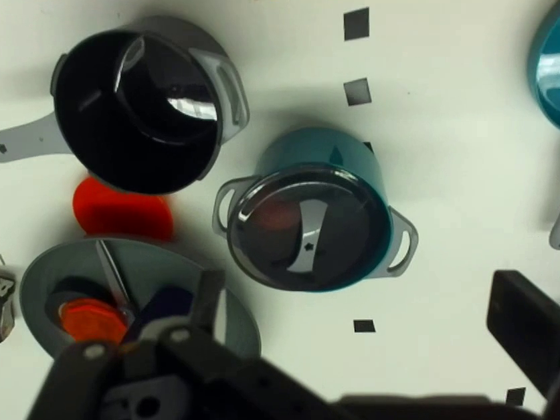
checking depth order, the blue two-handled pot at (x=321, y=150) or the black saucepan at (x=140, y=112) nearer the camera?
The blue two-handled pot, it seems.
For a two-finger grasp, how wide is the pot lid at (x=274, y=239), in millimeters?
Looks like 117 millimeters.
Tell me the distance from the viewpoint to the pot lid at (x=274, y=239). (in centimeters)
I'd estimate 35.5 centimeters.
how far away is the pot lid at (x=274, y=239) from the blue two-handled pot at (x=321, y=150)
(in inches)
It comes to 2.8 inches.
